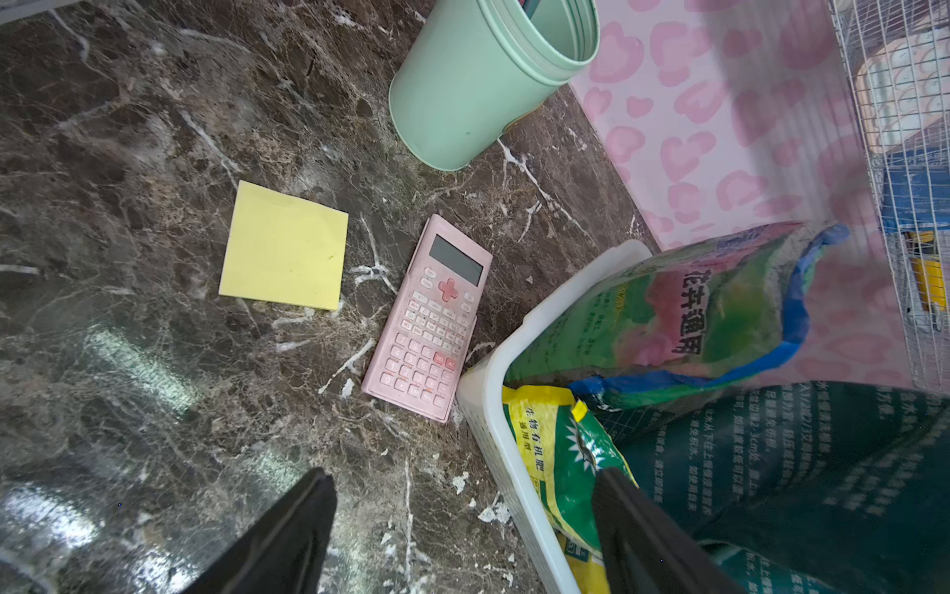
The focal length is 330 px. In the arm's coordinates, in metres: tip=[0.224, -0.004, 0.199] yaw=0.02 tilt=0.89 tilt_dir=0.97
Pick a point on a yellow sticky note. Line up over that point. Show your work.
Yellow sticky note: at (285, 252)
Spot straight below the gripper: (315, 419)
Offset right in the image ≈ -0.032 m
Offset up in the image ≈ 0.111 m
Image right, in the arm's axes = (cos(yaw), sin(yaw)) = (cos(0.02), sin(0.02)) = (1.000, 0.020)
Image up, in the arm's axes = (-sin(yaw), cos(yaw)) = (-0.020, 1.000)
Move = offset right * image right + offset up * image up = -0.032 * (1.000, 0.020) + 0.111 * (-0.020, 1.000) = (-0.034, 0.110) m
Goal = tip + move = (0.224, -0.004) + (-0.034, 0.110) = (0.190, 0.106) m
Length of the move = sqrt((-0.034)^2 + 0.110^2) = 0.115 m
Lined up already (within 0.02 m)? 0.115 >= 0.02, so no
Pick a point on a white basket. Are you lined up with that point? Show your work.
White basket: at (486, 409)
Spot straight below the gripper: (315, 419)
Offset right in the image ≈ 0.078 m
Offset up in the image ≈ 0.009 m
Image right, in the arm's axes = (cos(yaw), sin(yaw)) = (cos(0.02), sin(0.02)) = (1.000, 0.020)
Image up, in the arm's axes = (-sin(yaw), cos(yaw)) = (-0.020, 1.000)
Move = offset right * image right + offset up * image up = 0.078 * (1.000, 0.020) + 0.009 * (-0.020, 1.000) = (0.078, 0.011) m
Goal = tip + move = (0.224, -0.004) + (0.078, 0.011) = (0.302, 0.007) m
Length of the move = sqrt(0.078^2 + 0.011^2) = 0.079 m
Lined up (within 0.02 m)? 0.079 >= 0.02, so no
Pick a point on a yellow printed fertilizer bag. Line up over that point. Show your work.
Yellow printed fertilizer bag: at (565, 446)
Spot straight below the gripper: (315, 419)
Offset right in the image ≈ 0.124 m
Offset up in the image ≈ -0.012 m
Image right, in the arm's axes = (cos(yaw), sin(yaw)) = (cos(0.02), sin(0.02)) = (1.000, 0.020)
Image up, in the arm's axes = (-sin(yaw), cos(yaw)) = (-0.020, 1.000)
Move = offset right * image right + offset up * image up = 0.124 * (1.000, 0.020) + (-0.012) * (-0.020, 1.000) = (0.124, -0.010) m
Goal = tip + move = (0.224, -0.004) + (0.124, -0.010) = (0.348, -0.014) m
Length of the move = sqrt(0.124^2 + (-0.010)^2) = 0.124 m
Lined up already (within 0.02 m)? 0.124 >= 0.02, so no
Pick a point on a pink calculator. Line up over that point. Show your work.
Pink calculator: at (413, 372)
Spot straight below the gripper: (315, 419)
Offset right in the image ≈ 0.071 m
Offset up in the image ≈ 0.032 m
Image right, in the arm's axes = (cos(yaw), sin(yaw)) = (cos(0.02), sin(0.02)) = (1.000, 0.020)
Image up, in the arm's axes = (-sin(yaw), cos(yaw)) = (-0.020, 1.000)
Move = offset right * image right + offset up * image up = 0.071 * (1.000, 0.020) + 0.032 * (-0.020, 1.000) = (0.070, 0.033) m
Goal = tip + move = (0.224, -0.004) + (0.070, 0.033) = (0.294, 0.029) m
Length of the move = sqrt(0.070^2 + 0.033^2) = 0.077 m
Lined up already (within 0.02 m)? 0.077 >= 0.02, so no
